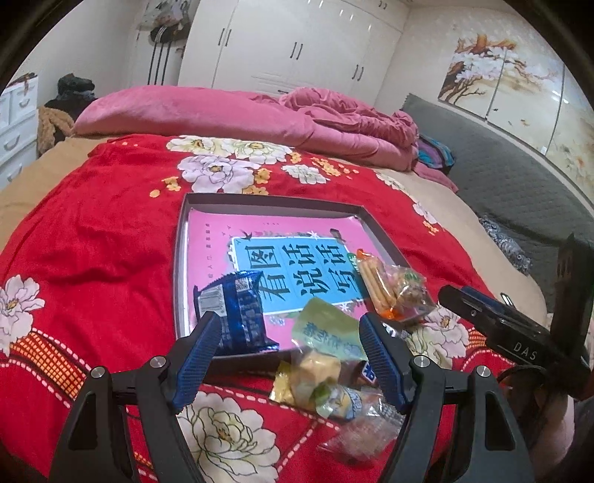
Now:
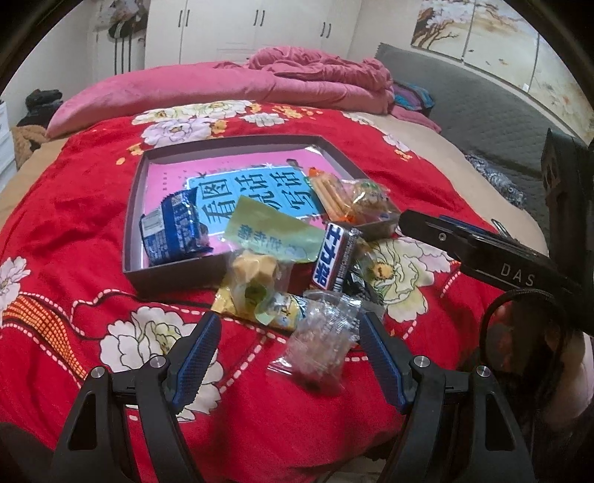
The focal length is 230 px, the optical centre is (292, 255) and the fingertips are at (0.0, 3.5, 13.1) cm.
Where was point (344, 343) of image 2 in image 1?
[391, 434]
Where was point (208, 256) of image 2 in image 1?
[273, 351]
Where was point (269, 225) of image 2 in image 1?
[333, 325]
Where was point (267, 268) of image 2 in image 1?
[335, 372]
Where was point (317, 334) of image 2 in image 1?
[371, 428]
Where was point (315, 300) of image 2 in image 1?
[371, 400]
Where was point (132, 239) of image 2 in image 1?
[178, 307]
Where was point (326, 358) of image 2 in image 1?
[375, 446]
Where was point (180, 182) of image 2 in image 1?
[224, 241]
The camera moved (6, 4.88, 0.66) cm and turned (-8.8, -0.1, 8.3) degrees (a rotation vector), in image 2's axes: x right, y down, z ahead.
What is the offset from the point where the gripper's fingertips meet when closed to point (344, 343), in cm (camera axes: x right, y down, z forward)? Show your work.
In image 1: (391, 434)
Lens distortion: too large to triangulate
Depth by eye ~ 13.4 cm
Right of the camera ~ 3.2 cm
Down from the camera ~ 5.5 cm
Offset = (right, down, depth) - fingertips = (3.2, 5.5, 13.4) - (0.0, 3.5, 13.1) = (3.2, 2.0, 0.3) cm
Between the fingers? no
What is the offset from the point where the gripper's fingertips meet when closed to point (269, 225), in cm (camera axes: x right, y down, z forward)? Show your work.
In image 1: (333, 325)
Lens distortion: small
Corrected for the turn = (333, 325) rotated by (8.8, 0.1, -8.3) degrees = (339, 282)
Shift in x = 339 - 269 = 70 px
Pixels from centre = 339 - 292 = 47 px
Depth = (focal length * move right - pixels from centre * move ahead) / shift = (230 * 6 - 47 * 0.66) / 70 = (1380 - 31.02) / 70 = 1348.98 / 70 = 19.3 cm
Right of the camera = (x - centre x) * depth / focal length = (269 - 292) * 19.3 / 230 = -1.9 cm
Down from the camera = (y - centre y) * depth / focal length = (225 - 255) * 19.3 / 230 = -2.5 cm
Offset = (right, down, depth) - fingertips = (-1.9, -2.5, 19.3) - (0.0, 3.5, 13.1) = (-1.9, -6.0, 6.2) cm
Between the fingers? no
